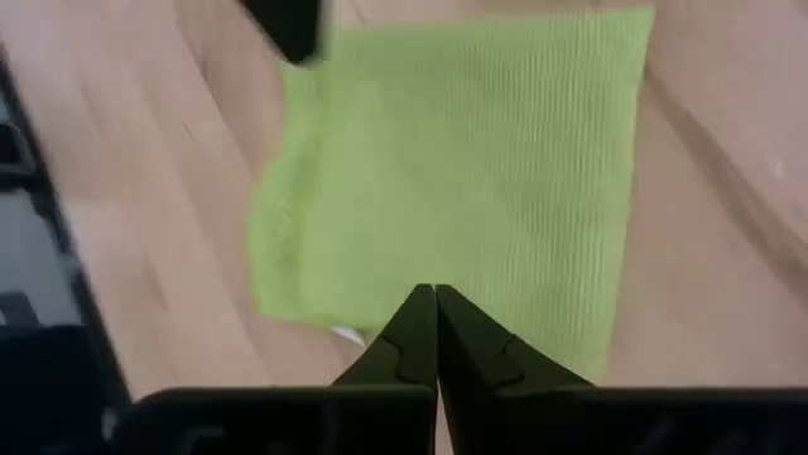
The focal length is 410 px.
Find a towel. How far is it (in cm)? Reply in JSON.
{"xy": [480, 166], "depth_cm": 18.7}
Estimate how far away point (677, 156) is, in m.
0.160
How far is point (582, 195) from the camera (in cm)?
17.1
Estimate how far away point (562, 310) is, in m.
0.173
